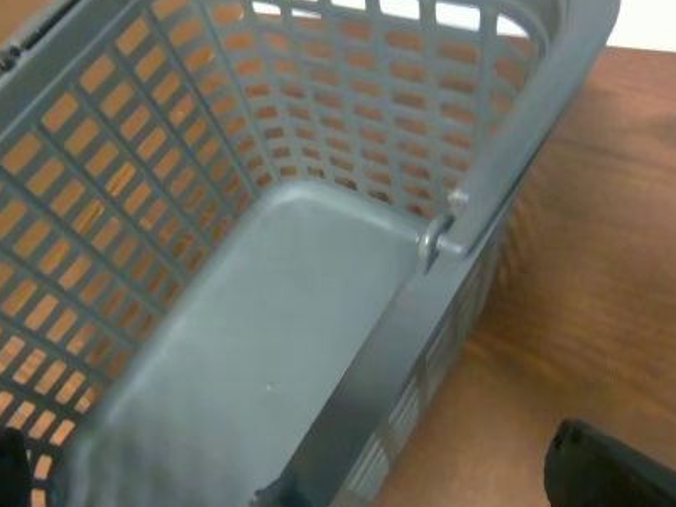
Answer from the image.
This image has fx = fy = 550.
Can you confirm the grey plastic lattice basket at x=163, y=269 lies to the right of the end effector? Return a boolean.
false

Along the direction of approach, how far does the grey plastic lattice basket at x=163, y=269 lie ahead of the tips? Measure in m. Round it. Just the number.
0.33

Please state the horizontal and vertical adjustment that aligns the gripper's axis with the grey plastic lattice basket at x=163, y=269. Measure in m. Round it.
0.10 to the left / 0.14 down

